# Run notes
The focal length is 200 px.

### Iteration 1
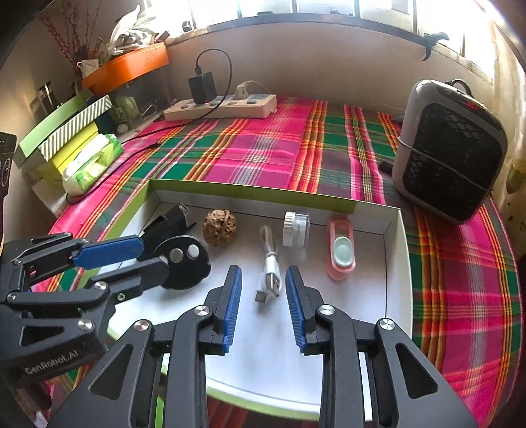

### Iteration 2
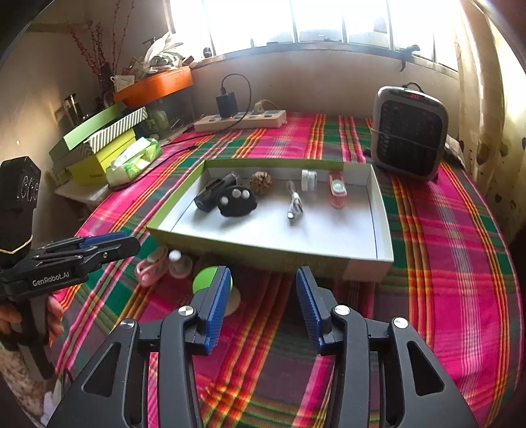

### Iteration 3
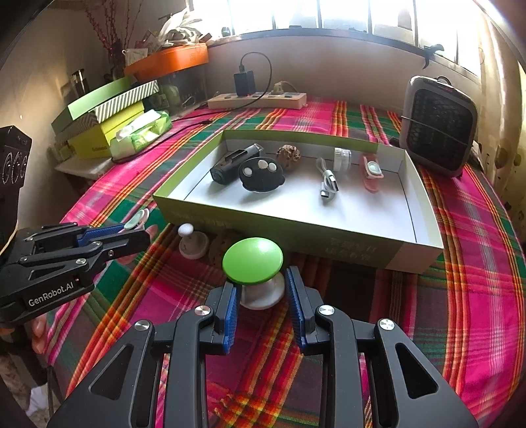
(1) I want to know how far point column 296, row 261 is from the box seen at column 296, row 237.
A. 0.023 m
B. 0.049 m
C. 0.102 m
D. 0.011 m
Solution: A
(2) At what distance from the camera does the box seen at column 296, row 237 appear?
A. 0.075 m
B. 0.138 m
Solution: B
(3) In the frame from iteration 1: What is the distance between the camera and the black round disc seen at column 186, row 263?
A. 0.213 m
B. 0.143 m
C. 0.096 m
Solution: B
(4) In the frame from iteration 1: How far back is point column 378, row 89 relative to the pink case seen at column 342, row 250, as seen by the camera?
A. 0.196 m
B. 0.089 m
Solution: A
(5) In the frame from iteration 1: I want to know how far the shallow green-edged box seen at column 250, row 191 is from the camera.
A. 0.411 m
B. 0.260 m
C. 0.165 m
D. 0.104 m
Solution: C
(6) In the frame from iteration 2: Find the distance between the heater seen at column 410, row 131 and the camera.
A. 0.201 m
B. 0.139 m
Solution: A
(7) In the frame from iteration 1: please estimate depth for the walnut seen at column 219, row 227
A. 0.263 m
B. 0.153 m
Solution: B
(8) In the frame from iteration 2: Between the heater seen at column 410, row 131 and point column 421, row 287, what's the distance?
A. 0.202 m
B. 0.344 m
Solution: A
